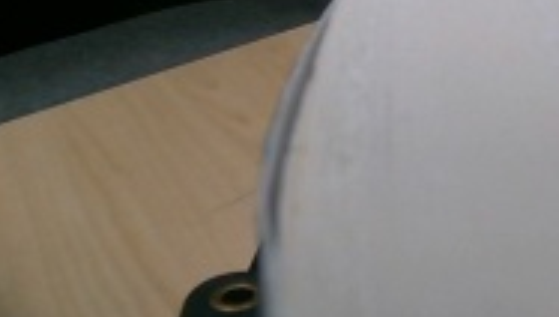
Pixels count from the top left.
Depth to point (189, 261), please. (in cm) 40.5 centimeters
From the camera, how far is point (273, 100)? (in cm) 50.7 centimeters
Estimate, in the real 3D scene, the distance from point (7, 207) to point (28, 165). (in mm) 37 millimeters
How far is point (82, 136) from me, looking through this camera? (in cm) 48.8 centimeters
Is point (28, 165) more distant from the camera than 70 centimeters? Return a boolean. false
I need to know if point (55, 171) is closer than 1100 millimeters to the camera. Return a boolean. true
